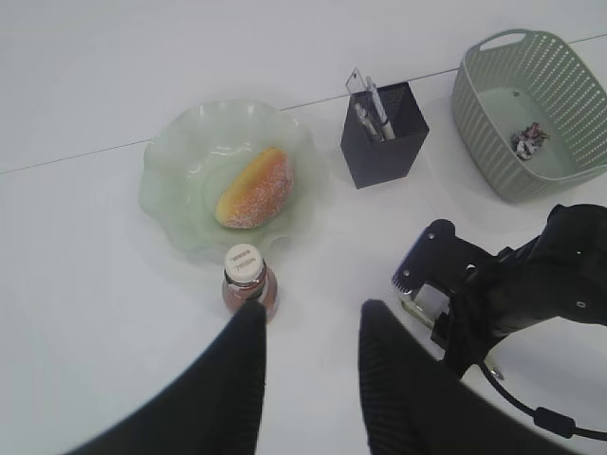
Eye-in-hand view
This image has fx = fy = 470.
Along the approach vector, what's the offset from the TCP to the bread?
Approx. 40.7 cm.
Is the bread sitting left or right of the fingertips?
Left.
